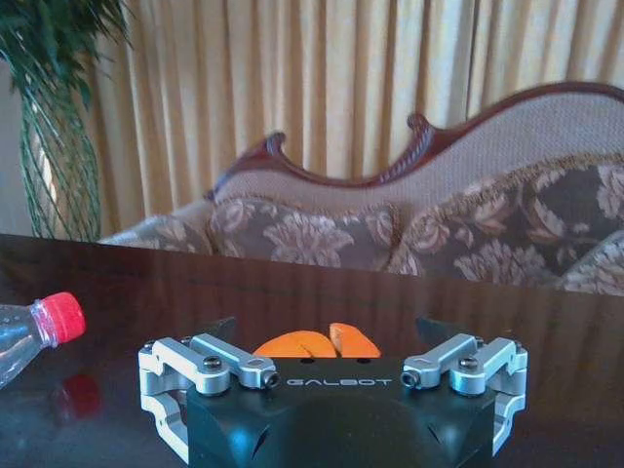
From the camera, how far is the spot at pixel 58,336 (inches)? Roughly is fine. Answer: 9 in
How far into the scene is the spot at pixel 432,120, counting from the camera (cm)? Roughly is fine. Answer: 186 cm
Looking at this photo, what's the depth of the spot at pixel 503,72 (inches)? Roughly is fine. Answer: 72 in
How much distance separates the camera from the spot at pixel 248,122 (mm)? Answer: 2163 mm
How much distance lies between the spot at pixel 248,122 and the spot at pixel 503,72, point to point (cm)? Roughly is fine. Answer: 133 cm
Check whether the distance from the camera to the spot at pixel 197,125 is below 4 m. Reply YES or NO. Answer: YES
